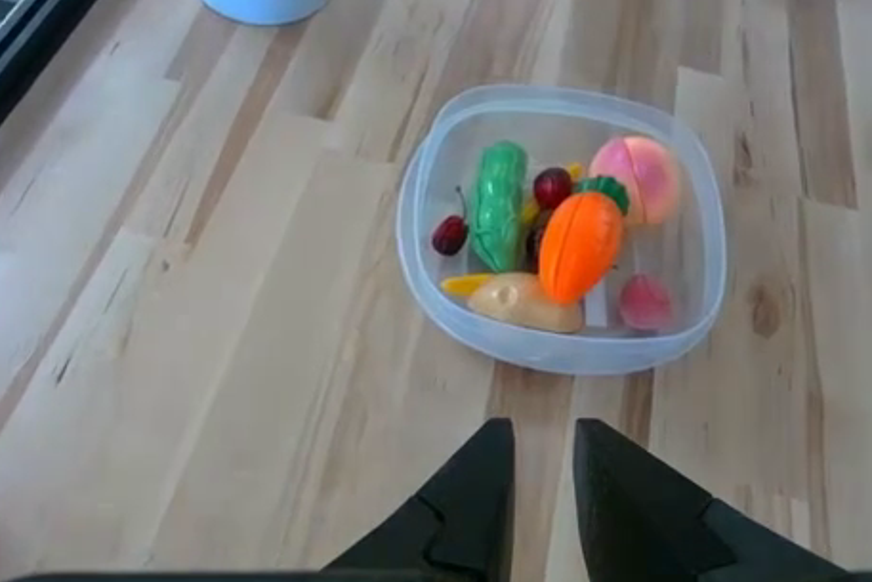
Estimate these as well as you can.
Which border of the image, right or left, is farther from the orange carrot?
left
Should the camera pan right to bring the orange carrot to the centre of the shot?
yes
